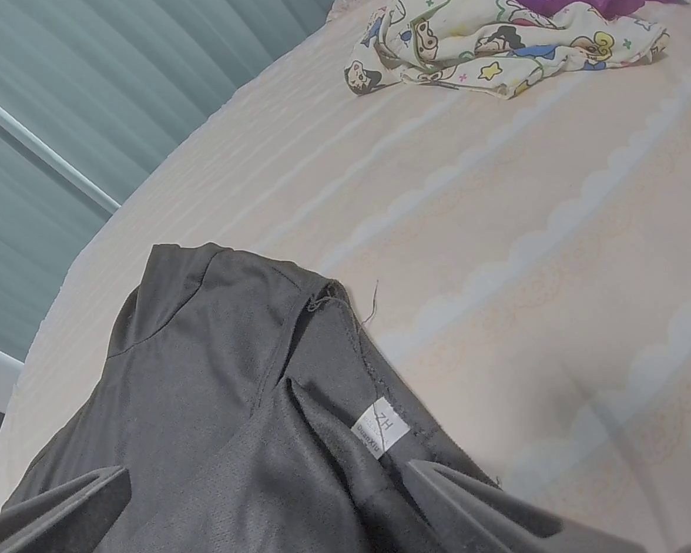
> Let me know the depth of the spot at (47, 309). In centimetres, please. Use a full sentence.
The estimated depth of the spot at (47, 309) from the camera is 130.9cm.
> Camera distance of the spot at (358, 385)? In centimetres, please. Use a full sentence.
The camera sees the spot at (358, 385) at a depth of 14.0cm.
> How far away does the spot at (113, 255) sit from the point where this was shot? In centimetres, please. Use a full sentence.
The camera is separated from the spot at (113, 255) by 57.5cm.
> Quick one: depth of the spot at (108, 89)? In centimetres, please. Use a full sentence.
From the viewpoint of this photo, the spot at (108, 89) is 98.2cm away.
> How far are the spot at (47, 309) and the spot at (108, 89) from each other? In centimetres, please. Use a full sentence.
Measured in 3D, the distance from the spot at (47, 309) to the spot at (108, 89) is 139.9cm.
